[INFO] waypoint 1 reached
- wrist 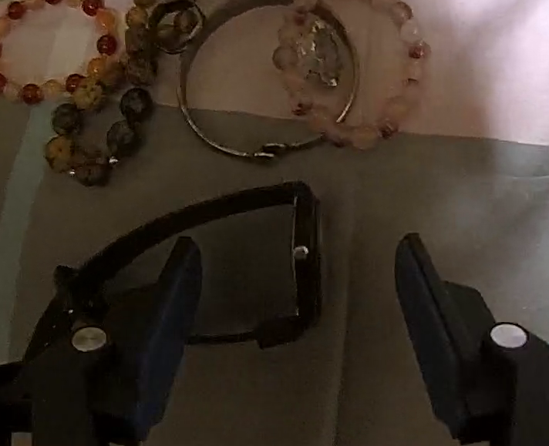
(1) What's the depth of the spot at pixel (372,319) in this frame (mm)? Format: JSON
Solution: {"answer_mm": 138}
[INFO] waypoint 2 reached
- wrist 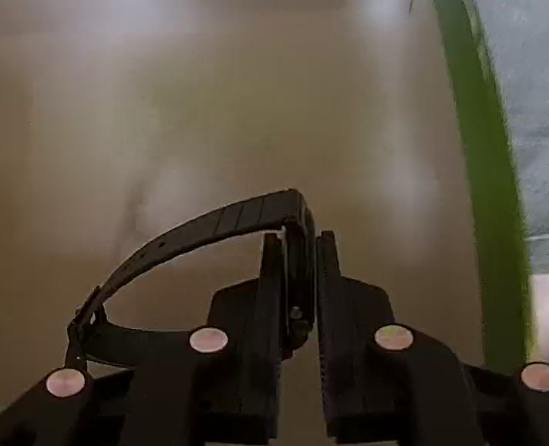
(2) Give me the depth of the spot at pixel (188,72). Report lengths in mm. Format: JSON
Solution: {"answer_mm": 214}
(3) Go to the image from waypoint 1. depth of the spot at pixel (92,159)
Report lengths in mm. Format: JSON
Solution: {"answer_mm": 149}
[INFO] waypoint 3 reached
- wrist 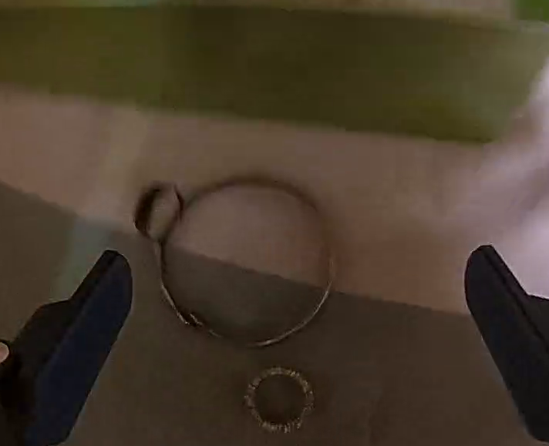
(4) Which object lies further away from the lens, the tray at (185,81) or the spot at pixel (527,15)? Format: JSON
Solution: {"answer": "tray at (185,81)"}
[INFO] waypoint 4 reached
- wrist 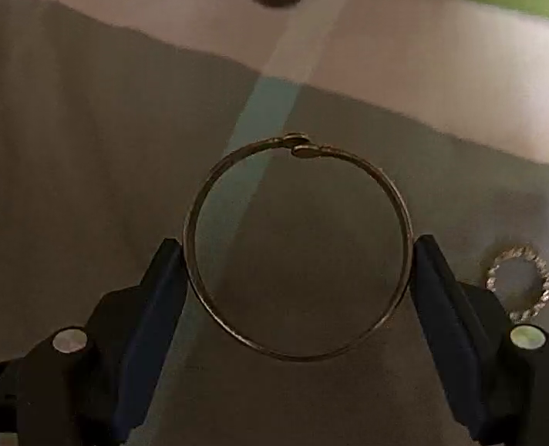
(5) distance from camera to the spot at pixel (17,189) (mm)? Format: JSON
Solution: {"answer_mm": 150}
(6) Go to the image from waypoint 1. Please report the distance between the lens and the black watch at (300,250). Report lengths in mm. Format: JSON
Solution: {"answer_mm": 134}
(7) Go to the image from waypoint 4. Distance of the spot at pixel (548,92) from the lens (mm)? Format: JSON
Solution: {"answer_mm": 142}
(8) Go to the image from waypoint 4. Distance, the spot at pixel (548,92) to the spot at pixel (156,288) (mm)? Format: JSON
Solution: {"answer_mm": 140}
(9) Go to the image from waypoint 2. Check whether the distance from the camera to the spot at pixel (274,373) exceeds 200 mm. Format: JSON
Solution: {"answer": false}
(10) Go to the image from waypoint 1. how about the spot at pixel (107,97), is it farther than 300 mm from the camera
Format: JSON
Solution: {"answer": false}
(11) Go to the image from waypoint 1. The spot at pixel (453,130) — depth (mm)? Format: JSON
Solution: {"answer_mm": 142}
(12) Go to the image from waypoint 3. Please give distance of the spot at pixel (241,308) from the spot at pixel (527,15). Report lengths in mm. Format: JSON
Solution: {"answer_mm": 130}
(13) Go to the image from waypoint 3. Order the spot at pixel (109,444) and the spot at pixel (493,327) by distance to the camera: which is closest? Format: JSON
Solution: {"answer": "spot at pixel (493,327)"}
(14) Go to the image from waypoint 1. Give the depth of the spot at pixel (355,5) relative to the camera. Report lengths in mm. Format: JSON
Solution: {"answer_mm": 150}
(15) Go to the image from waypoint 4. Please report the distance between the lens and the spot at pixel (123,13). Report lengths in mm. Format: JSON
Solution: {"answer_mm": 161}
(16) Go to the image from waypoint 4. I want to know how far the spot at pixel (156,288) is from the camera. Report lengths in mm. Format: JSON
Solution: {"answer_mm": 97}
